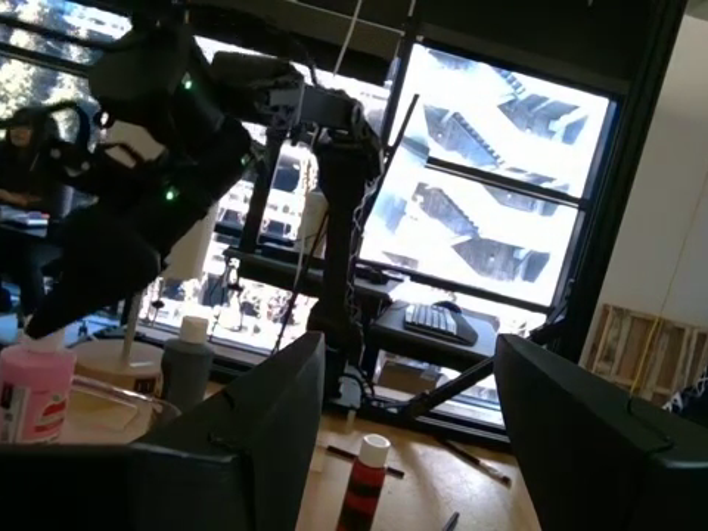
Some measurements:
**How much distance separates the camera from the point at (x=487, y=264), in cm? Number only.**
347

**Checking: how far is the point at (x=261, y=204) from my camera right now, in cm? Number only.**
131

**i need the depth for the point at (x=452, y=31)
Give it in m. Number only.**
3.35

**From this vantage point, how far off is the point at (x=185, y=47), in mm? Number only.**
315

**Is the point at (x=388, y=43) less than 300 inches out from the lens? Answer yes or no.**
Yes.

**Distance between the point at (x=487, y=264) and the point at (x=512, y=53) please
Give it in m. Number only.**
1.50

